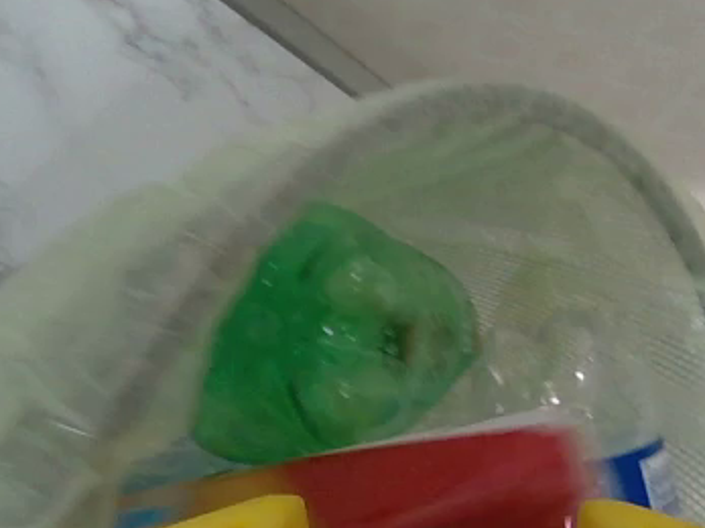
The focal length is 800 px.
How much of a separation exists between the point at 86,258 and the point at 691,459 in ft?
0.741

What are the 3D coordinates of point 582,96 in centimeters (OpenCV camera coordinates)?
(15.8, -11.5, 53.7)

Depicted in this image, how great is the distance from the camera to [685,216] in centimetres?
23.1

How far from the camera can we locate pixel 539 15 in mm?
469

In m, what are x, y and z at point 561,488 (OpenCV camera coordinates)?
(0.039, 0.042, 0.144)

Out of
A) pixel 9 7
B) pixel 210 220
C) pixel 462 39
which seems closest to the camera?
pixel 210 220

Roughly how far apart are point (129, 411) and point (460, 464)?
0.065 m

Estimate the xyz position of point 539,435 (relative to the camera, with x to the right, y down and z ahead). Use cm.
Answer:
(3.6, 3.3, 14.9)

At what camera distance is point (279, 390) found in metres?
0.167

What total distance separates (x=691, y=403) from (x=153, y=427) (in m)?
0.211

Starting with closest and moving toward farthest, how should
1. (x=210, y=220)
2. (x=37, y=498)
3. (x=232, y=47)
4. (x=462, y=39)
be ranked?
(x=37, y=498)
(x=210, y=220)
(x=232, y=47)
(x=462, y=39)

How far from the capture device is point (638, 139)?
568 millimetres

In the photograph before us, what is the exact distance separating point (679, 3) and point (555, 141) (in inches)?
11.27

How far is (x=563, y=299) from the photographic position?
27.0 centimetres

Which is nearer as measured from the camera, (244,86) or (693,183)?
(244,86)

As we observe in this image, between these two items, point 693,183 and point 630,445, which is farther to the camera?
point 693,183

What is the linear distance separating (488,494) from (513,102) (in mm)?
85

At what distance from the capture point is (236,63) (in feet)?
1.565

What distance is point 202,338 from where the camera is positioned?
115 millimetres

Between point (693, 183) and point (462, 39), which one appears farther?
point (693, 183)

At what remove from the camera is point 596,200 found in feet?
0.737

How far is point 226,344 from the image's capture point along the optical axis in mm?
167

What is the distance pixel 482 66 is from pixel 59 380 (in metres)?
0.473
